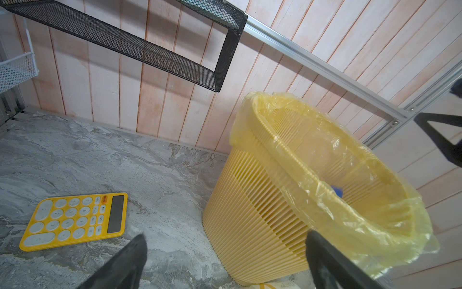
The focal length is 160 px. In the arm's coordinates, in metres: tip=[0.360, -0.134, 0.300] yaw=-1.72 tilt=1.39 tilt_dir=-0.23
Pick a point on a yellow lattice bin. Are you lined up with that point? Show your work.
Yellow lattice bin: pixel (294, 154)
Going straight down, the gripper lands: below the image
Error right in the image ≈ 0.071 m
Error up in the image ≈ 0.087 m
Image right, in the arm's axes = (cos(yaw), sin(yaw)) = (cos(-1.72), sin(-1.72)) = (-0.149, -0.989)
Image up, in the arm's axes = (-sin(yaw), cos(yaw)) = (0.989, -0.149)
Move = error right × image right + error up × image up = 0.071 × (-0.149, -0.989) + 0.087 × (0.989, -0.149) = (0.075, -0.083) m
New position = tip + move = (0.360, -0.134) + (0.075, -0.083) = (0.435, -0.217) m
Distance to move = √(0.075² + (-0.083)²) = 0.112 m
Lined up (within 0.02 m)? 0.112 ≥ 0.02, so no
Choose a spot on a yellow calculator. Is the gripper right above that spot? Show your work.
Yellow calculator: pixel (71, 220)
Going straight down, the gripper lands: below the image
Error right in the image ≈ -0.188 m
Error up in the image ≈ 0.108 m
Image right, in the arm's axes = (cos(yaw), sin(yaw)) = (cos(-1.72), sin(-1.72)) = (-0.149, -0.989)
Image up, in the arm's axes = (-sin(yaw), cos(yaw)) = (0.989, -0.149)
Move = error right × image right + error up × image up = -0.188 × (-0.149, -0.989) + 0.108 × (0.989, -0.149) = (0.135, 0.170) m
New position = tip + move = (0.360, -0.134) + (0.135, 0.170) = (0.495, 0.036) m
Distance to move = √(0.135² + 0.170²) = 0.217 m
Lined up (within 0.02 m)? 0.217 ≥ 0.02, so no
